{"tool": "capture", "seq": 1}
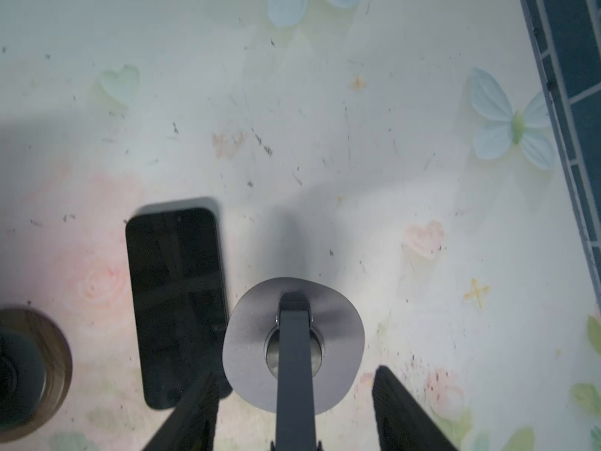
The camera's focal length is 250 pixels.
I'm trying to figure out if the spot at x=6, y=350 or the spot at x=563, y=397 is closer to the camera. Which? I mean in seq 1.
the spot at x=6, y=350
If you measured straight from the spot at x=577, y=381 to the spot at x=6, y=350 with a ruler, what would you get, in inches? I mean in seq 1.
19.5 inches
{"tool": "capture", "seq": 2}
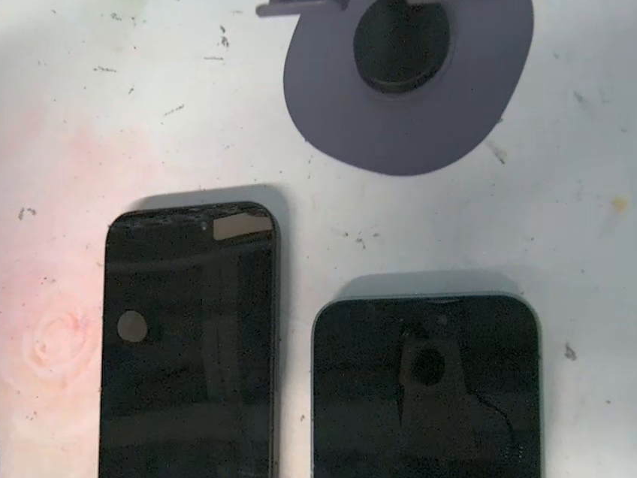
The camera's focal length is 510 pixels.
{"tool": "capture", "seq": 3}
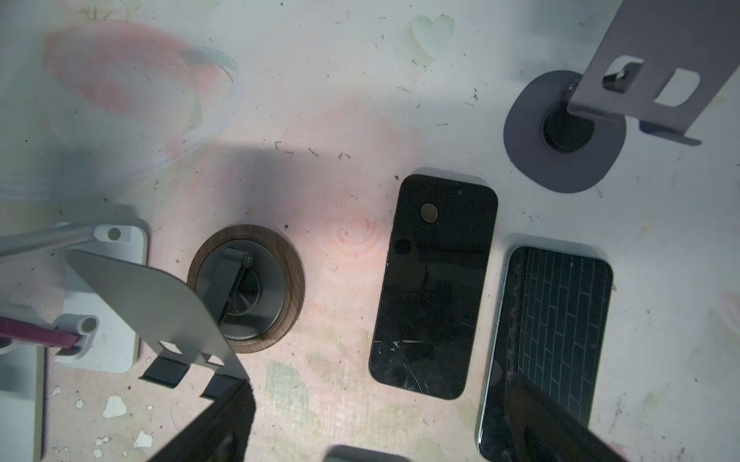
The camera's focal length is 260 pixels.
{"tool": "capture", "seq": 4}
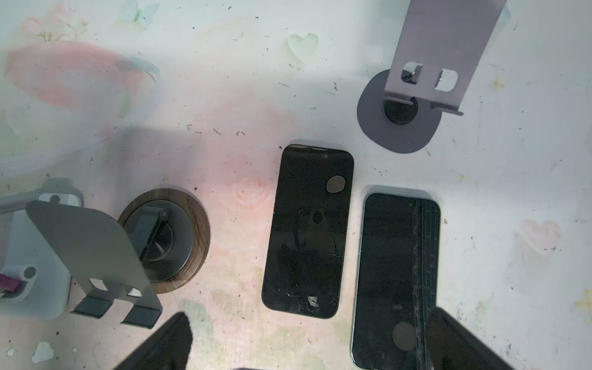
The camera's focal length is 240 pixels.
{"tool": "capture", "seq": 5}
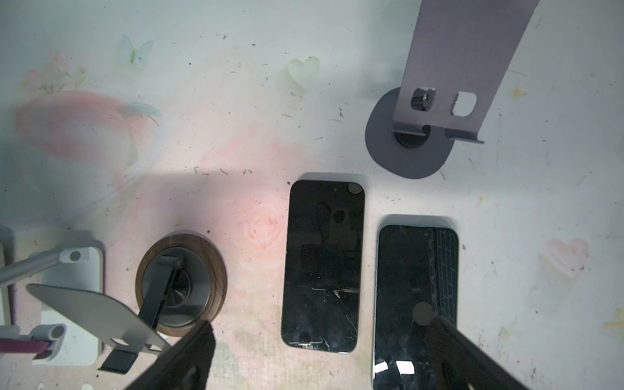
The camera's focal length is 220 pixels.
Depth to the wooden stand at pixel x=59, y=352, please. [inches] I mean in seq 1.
7.4 inches
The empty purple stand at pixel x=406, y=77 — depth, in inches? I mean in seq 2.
7.7 inches
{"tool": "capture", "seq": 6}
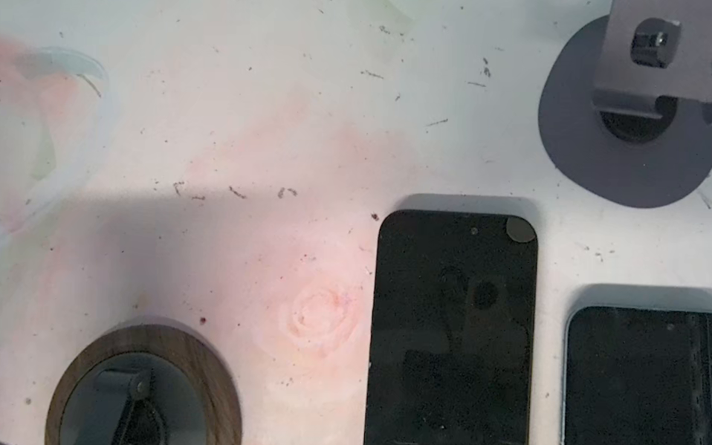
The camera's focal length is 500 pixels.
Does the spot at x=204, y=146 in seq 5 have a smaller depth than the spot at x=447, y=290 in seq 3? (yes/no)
no
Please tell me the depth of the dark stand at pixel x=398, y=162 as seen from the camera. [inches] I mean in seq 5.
8.5 inches
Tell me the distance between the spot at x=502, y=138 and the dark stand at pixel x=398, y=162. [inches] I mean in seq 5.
3.9 inches
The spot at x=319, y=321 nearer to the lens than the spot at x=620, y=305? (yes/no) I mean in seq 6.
no
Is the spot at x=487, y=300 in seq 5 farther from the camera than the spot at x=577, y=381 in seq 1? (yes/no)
no
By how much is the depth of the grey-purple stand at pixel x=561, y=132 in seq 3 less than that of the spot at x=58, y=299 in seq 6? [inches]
3.2 inches
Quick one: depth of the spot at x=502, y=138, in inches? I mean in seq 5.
8.3 inches
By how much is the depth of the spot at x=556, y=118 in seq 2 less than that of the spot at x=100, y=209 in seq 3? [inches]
1.4 inches
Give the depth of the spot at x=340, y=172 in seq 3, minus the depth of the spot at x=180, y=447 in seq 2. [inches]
1.3 inches
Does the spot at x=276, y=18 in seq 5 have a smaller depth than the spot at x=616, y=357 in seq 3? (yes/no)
no
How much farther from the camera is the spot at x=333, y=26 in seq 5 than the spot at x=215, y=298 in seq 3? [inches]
2.2 inches
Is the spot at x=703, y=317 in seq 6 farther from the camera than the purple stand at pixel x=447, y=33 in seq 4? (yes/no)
yes
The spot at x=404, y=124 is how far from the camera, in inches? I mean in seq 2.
7.7 inches
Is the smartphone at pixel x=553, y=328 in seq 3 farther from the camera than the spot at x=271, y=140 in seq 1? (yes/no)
no
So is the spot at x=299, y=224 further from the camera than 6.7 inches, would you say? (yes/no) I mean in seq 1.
yes
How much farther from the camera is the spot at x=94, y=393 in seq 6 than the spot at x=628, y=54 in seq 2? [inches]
1.9 inches
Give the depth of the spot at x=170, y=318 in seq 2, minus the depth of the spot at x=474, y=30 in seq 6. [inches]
-2.1 inches
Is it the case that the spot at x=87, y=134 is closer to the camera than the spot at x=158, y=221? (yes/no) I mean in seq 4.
no
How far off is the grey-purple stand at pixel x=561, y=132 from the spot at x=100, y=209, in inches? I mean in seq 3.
15.0 inches
